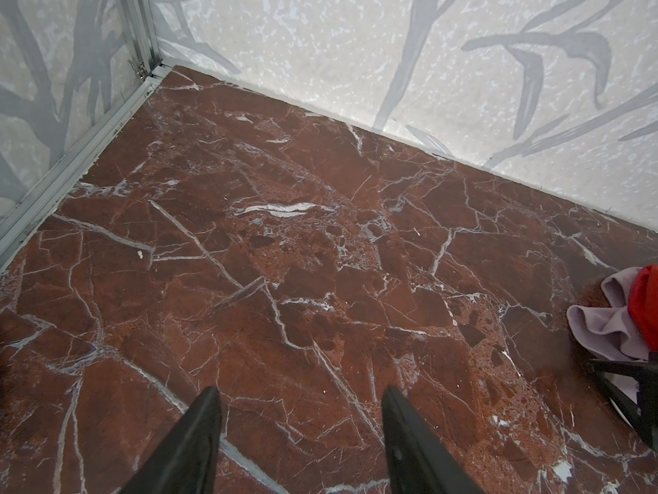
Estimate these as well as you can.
**how far the cloth located at (603, 325) from pixel (325, 152)
1. 0.245 metres 2. 0.411 metres**
2

**how far pixel (195, 251) from pixel (66, 127)
1. 0.483 metres 2. 0.257 metres 3. 0.137 metres**
2

**how far pixel (137, 426) from pixel (12, 446)
1. 0.080 metres 2. 0.145 metres**
1

**how far pixel (564, 88) from pixel (558, 47)
1. 0.100 metres 2. 0.058 metres 3. 0.034 metres**
2

**Give me the range from the camera to the cloth located at (603, 325).
1. 0.378 metres 2. 1.061 metres 3. 0.633 metres 4. 1.778 metres**
1

